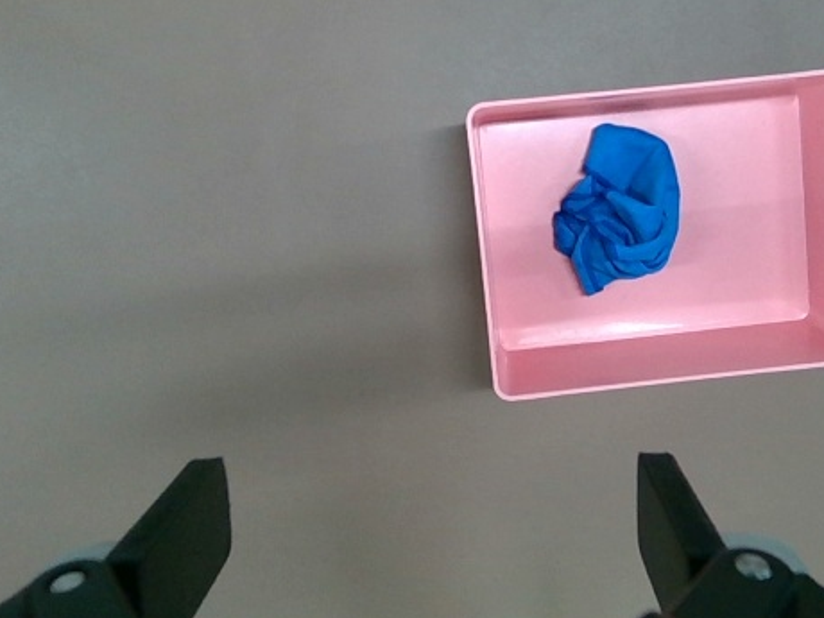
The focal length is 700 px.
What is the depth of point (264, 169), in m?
0.632
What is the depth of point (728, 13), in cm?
62.3
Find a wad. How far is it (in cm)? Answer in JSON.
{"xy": [624, 206], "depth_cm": 58.6}
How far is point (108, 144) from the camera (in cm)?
62.8
